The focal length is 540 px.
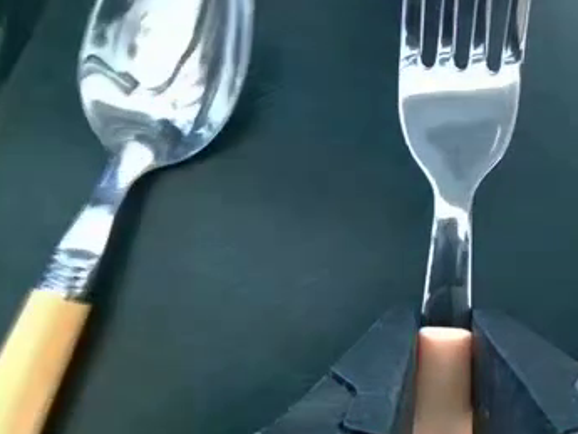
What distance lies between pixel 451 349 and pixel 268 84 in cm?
8.6

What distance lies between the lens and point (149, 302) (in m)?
0.141

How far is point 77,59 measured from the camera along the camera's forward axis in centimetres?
15.9

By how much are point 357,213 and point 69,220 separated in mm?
73

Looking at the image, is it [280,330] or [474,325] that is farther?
[280,330]

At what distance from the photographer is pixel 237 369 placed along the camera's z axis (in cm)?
13.3

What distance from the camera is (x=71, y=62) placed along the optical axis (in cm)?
15.9

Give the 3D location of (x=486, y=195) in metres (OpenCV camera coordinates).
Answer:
(0.050, -0.006, 0.132)

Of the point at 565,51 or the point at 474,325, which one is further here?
the point at 565,51

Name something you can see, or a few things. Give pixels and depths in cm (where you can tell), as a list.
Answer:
- fork (456, 98)
- spoon (133, 129): 14.6 cm

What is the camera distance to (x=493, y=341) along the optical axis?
0.080m

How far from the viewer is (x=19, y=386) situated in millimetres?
131

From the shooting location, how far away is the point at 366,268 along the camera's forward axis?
13.2 centimetres

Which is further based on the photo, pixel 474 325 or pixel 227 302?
pixel 227 302

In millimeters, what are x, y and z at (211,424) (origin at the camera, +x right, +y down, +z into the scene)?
(-17, 49, 131)

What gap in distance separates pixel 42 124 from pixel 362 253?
0.091 m

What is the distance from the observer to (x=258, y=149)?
0.473ft

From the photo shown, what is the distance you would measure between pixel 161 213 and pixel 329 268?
0.148 feet
